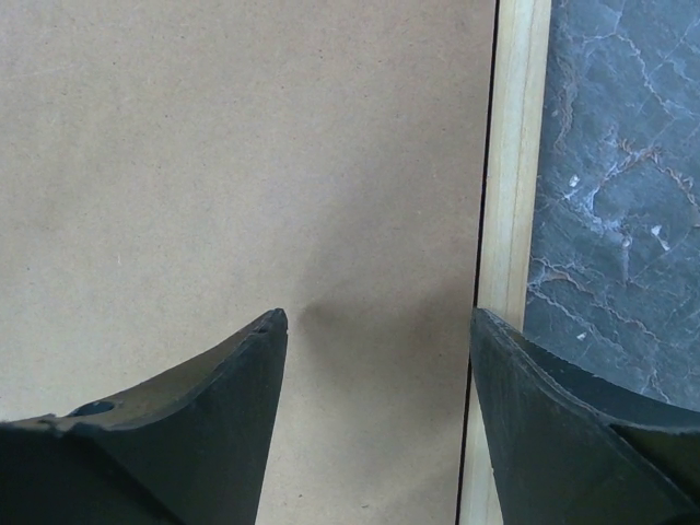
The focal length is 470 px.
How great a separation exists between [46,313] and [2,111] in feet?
0.261

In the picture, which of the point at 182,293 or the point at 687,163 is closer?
the point at 687,163

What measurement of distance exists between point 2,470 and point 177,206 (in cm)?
14.4

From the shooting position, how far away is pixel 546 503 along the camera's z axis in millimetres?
80

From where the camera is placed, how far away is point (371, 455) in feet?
0.567

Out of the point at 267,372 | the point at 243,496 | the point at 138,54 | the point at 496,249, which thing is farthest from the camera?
the point at 138,54

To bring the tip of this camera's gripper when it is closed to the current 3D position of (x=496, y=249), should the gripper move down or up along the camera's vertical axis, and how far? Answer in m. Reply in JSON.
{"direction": "up", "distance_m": 0.022}

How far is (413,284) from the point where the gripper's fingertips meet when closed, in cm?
2.1

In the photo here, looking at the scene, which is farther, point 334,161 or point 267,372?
point 334,161

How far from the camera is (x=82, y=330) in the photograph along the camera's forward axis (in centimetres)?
19.3

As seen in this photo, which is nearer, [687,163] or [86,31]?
[687,163]

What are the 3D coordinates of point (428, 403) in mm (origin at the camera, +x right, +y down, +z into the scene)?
(28, 50, 166)

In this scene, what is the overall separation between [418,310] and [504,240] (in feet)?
0.123

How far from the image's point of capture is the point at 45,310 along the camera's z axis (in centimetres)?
19.6

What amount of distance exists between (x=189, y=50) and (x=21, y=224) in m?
0.097

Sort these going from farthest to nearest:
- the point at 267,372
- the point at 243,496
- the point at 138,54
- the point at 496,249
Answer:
1. the point at 138,54
2. the point at 496,249
3. the point at 267,372
4. the point at 243,496

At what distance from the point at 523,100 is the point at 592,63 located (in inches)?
1.01

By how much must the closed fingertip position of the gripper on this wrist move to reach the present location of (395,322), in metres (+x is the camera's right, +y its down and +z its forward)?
(0.007, 0.003, 0.015)

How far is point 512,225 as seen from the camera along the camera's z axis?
151mm

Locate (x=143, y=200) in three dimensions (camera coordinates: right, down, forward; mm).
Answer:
(-77, -23, 183)

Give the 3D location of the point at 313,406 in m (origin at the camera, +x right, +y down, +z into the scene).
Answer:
(-0.013, 0.053, 0.175)

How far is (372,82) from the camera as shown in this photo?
0.158m

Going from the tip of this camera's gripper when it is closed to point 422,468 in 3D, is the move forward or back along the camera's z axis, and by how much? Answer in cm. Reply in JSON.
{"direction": "forward", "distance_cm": 2.0}

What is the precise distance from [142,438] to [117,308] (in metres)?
0.140

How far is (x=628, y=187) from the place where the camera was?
149mm

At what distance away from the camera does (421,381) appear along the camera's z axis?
0.165m

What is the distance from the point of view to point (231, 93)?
171 millimetres
